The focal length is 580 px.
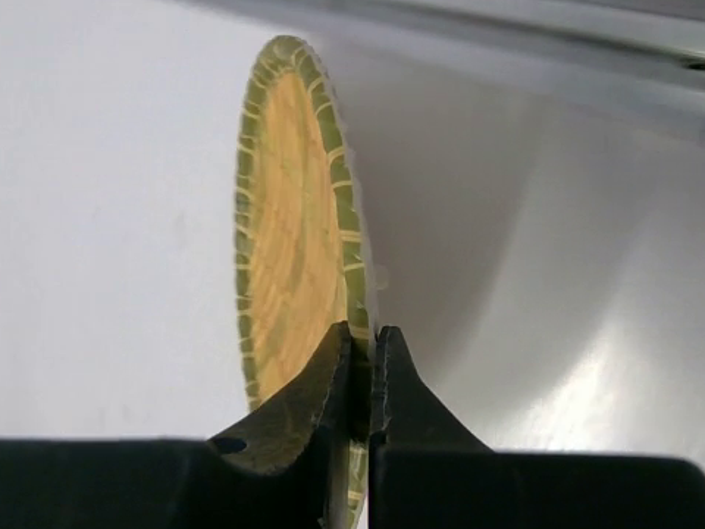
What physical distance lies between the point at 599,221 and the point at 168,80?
0.249 m

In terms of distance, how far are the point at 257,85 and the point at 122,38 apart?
176 millimetres

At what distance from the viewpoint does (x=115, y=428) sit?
41.5 cm

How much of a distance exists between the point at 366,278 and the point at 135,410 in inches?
12.41

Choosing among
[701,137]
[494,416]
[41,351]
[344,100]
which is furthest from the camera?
[41,351]

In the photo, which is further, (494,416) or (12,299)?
(12,299)

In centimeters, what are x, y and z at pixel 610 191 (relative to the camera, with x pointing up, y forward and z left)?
(2.3, 17.5, -8.1)

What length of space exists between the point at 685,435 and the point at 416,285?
0.349ft

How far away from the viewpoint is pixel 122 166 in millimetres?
369

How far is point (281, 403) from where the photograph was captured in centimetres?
9.3

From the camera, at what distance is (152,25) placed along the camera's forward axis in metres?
0.331

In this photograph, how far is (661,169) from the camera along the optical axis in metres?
0.165

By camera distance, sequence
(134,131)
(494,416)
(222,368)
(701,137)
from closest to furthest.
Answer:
(701,137) → (494,416) → (222,368) → (134,131)

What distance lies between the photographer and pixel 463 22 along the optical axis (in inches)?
8.27

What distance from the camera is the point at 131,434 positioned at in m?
0.402

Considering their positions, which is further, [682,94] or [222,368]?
[222,368]

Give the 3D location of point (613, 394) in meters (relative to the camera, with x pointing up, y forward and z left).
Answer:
(-0.042, 0.181, -0.085)

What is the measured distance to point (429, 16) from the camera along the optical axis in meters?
0.220

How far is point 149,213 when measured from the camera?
13.93 inches

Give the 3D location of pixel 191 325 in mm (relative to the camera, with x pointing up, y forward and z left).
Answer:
(-35, 337, 92)

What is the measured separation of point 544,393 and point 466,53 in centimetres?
12.5

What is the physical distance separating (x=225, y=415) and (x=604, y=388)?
213 mm

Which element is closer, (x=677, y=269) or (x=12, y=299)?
(x=677, y=269)
